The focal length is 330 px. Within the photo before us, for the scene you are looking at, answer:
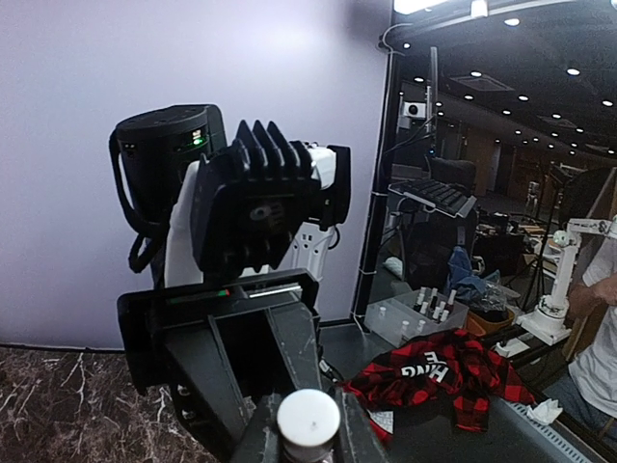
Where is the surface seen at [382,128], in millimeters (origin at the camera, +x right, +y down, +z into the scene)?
(191, -244, 736)

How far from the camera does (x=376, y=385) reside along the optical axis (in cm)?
56.1

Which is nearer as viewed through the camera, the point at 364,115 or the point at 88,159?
the point at 88,159

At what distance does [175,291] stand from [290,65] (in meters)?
0.623

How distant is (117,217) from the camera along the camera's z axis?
617 millimetres

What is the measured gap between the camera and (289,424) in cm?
7.2

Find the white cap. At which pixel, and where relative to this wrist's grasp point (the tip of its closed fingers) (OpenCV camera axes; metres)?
(308, 417), offset (0.000, -0.008, -0.019)

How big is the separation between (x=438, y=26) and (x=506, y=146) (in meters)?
4.519

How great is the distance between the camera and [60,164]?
54.5 cm

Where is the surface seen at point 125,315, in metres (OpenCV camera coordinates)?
(-0.076, 0.036, 0.128)

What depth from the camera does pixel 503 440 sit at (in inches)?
18.18

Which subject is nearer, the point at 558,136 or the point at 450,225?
the point at 450,225

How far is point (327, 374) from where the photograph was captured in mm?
633

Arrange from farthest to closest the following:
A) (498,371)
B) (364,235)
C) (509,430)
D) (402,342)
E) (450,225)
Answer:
1. (450,225)
2. (364,235)
3. (402,342)
4. (498,371)
5. (509,430)

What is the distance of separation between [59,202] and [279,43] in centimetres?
56.8

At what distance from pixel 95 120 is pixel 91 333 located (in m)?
0.490

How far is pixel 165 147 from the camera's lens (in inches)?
6.38

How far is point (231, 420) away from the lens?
0.103m
